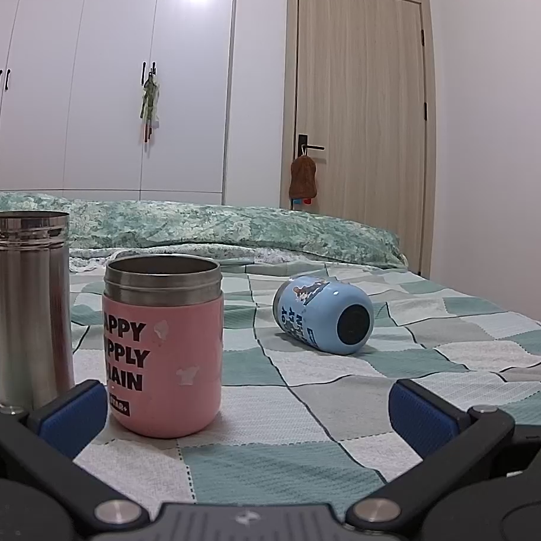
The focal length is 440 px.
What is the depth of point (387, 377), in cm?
39.9
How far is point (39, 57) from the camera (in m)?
2.10
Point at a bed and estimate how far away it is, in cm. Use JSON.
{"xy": [299, 465], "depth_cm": 24.2}
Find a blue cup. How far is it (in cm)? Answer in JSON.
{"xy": [322, 314], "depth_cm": 48.0}
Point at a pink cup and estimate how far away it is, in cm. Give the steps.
Location: (163, 345)
Opposite edges: (104, 346), (222, 346)
Span in the image = 222 − 104 = 118 px
Actual span ≈ 7.8 cm
Depth = focal length × actual span ÷ span in the image = 440 × 7.8 ÷ 118 = 29.1 cm
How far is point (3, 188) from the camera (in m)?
2.17
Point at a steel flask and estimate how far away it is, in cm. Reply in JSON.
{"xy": [26, 309], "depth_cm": 25.6}
